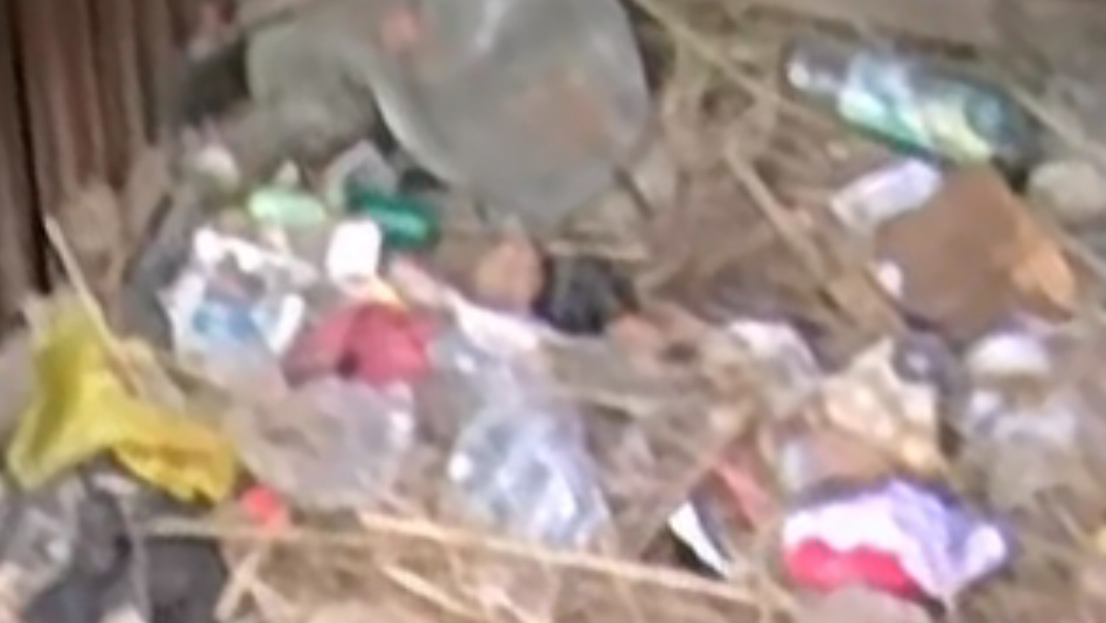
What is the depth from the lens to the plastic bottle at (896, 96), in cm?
163.2
